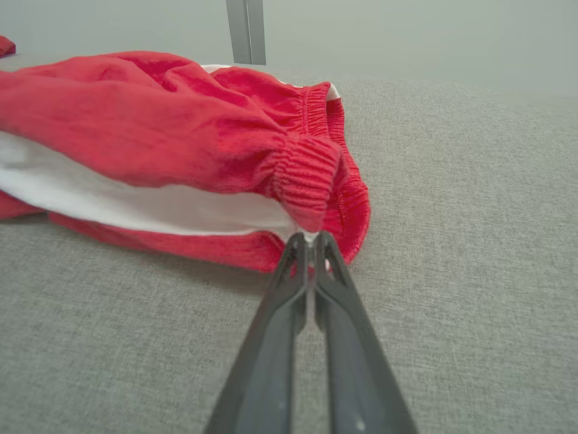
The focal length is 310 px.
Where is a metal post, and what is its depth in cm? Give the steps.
Pixel: (244, 26)
Edge pixels: (229, 29), (263, 27)
Apparent span = √((263 - 229)² + (29 - 27)²) = 34 px
Real span ≈ 7.1 cm
Depth = focal length · real span / apparent span = 310 · 7.1 / 34 = 64.7 cm
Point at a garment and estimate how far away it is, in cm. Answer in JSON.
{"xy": [117, 130], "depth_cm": 12.1}
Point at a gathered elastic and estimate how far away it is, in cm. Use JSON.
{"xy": [304, 174], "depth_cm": 10.3}
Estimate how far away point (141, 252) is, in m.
0.16
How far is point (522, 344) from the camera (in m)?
0.13
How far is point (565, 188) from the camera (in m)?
0.20
